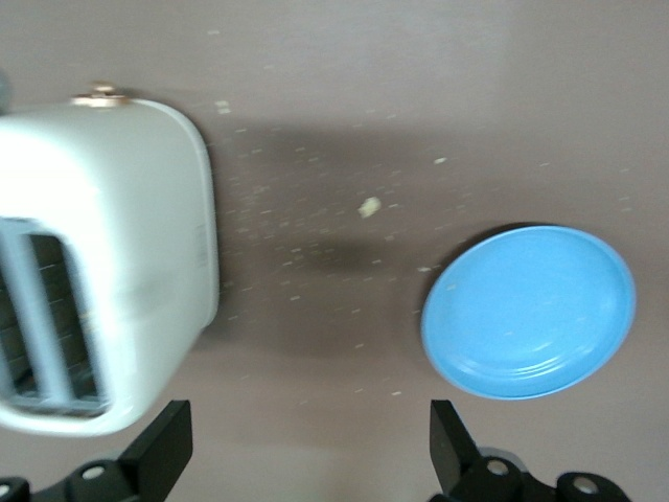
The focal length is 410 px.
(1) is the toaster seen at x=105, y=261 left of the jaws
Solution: yes
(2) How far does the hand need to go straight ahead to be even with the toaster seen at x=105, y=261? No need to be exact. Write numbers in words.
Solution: seventy-five millimetres
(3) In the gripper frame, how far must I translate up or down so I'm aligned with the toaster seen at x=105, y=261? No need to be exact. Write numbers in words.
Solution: up: fifty-two millimetres
